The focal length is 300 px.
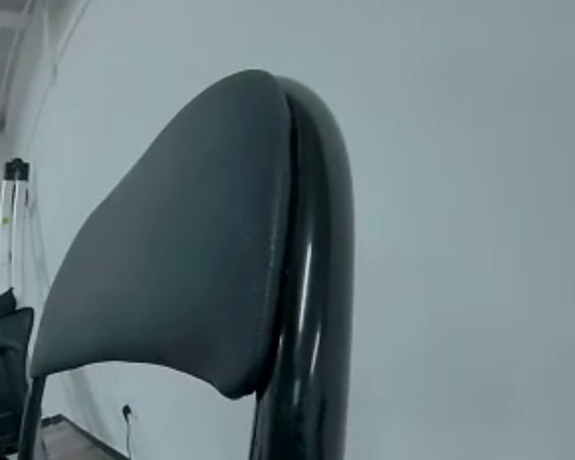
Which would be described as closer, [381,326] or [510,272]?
[510,272]

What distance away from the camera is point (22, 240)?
1691 millimetres

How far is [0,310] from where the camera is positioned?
1208mm

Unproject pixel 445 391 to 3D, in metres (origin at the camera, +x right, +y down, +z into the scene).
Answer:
(0.228, 0.211, 0.352)

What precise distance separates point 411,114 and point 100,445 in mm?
2069

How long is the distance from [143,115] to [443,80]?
71.6 cm

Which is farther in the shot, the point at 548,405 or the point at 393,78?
the point at 393,78

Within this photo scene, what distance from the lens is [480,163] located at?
0.36 metres

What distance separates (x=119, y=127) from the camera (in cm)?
88.5

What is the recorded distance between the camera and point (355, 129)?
0.44 metres

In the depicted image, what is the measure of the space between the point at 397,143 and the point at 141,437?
1.22m

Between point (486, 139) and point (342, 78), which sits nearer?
point (486, 139)

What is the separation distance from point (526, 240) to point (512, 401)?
208 millimetres

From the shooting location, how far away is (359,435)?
1.373ft

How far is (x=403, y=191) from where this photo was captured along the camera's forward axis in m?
0.41

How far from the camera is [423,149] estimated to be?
0.40 metres

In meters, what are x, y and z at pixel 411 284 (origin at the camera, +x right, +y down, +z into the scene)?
(0.172, 0.068, 0.398)
